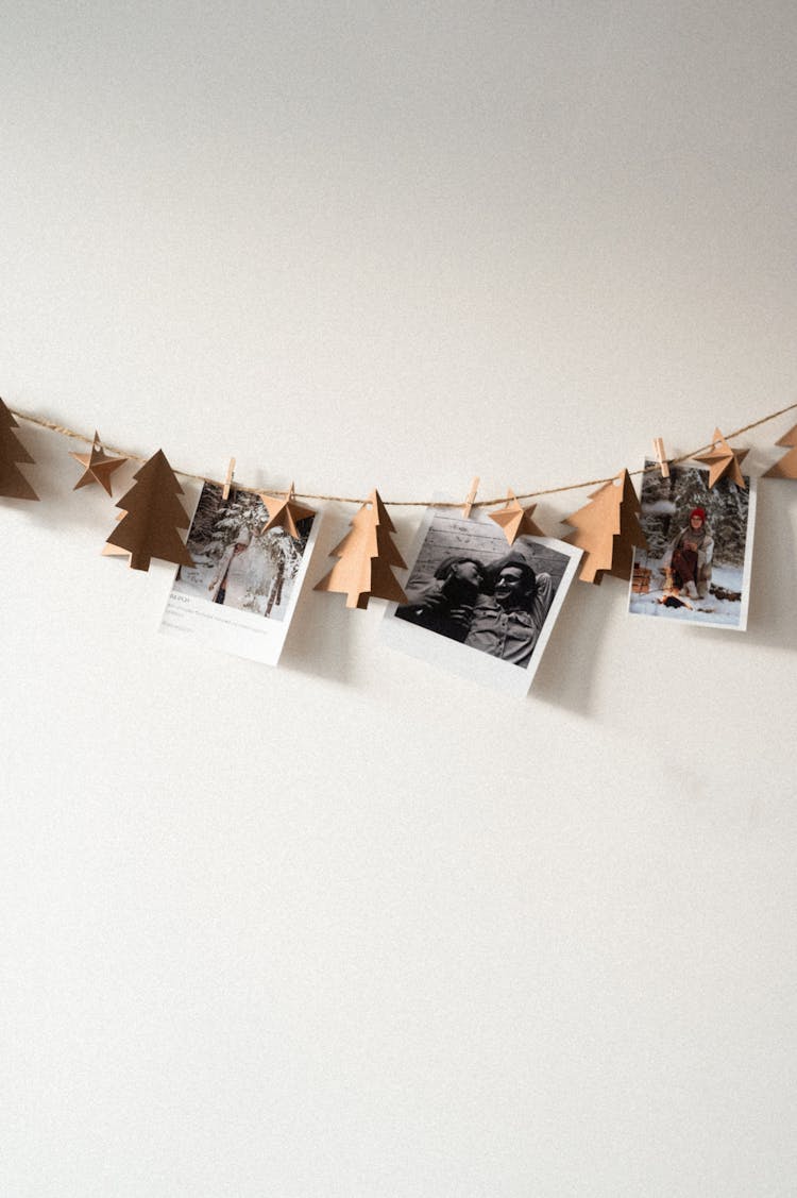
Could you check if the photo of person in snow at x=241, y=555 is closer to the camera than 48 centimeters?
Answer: No.
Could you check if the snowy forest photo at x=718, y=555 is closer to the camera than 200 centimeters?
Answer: Yes.
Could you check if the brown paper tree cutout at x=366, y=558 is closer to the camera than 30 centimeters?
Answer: No.
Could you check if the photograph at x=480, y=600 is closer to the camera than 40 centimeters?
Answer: No.
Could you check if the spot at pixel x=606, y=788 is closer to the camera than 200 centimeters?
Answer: Yes.
